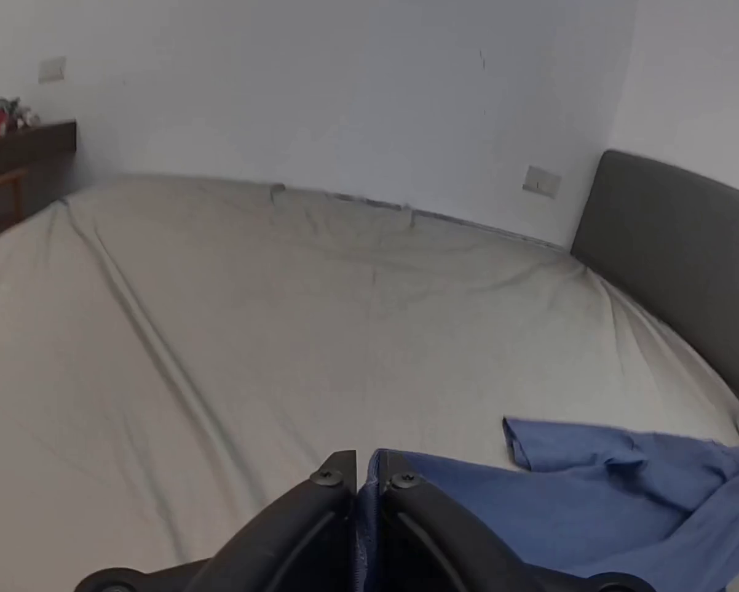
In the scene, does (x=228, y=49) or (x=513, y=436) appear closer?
(x=513, y=436)

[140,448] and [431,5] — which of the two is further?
[431,5]

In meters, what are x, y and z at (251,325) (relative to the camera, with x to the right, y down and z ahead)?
(-0.174, 0.043, 0.498)

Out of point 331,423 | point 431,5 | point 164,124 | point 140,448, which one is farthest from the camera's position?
point 164,124

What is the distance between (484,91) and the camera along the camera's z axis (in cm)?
112.6

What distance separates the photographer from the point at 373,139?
1.205 meters

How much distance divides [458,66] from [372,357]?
1.147m

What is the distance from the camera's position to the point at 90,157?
110.8 cm

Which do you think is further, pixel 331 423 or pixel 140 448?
pixel 331 423

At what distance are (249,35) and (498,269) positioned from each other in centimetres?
116.2

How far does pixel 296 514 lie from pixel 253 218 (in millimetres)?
914

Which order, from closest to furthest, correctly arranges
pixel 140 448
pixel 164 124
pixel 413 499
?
pixel 413 499, pixel 140 448, pixel 164 124

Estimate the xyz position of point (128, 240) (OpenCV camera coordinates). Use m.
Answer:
(-0.531, -0.124, 0.649)

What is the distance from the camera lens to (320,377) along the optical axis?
17.04 inches

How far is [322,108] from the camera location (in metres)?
1.136

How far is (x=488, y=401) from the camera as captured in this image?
0.451 metres

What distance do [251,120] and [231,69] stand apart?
0.697 ft

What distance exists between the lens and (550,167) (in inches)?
49.99

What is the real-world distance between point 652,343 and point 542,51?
1.121 meters

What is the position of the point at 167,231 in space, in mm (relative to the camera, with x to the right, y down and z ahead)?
(-475, -154, 730)

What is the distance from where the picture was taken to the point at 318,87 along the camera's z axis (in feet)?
3.603

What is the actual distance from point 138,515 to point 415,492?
0.951 ft

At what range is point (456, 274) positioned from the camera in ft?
2.738
